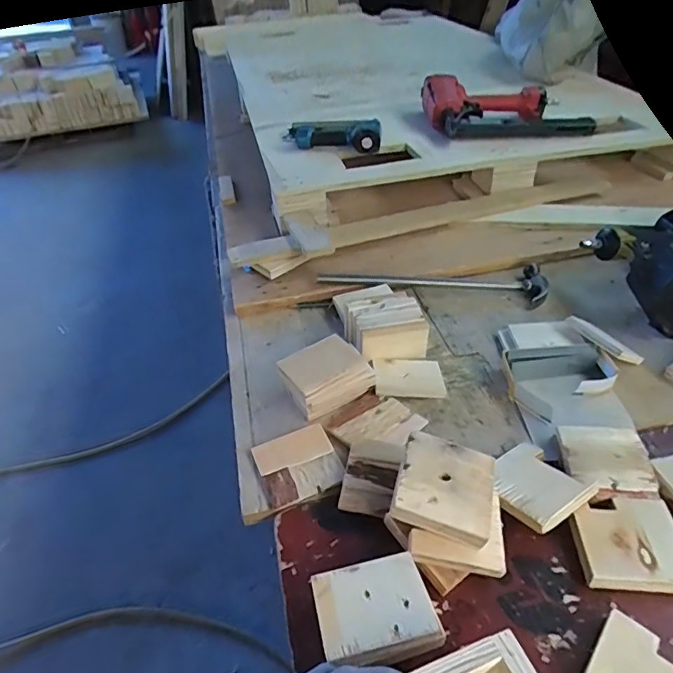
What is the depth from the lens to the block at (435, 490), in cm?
48.4
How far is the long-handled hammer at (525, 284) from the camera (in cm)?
82.2
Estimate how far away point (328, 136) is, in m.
1.030
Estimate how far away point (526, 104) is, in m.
1.062
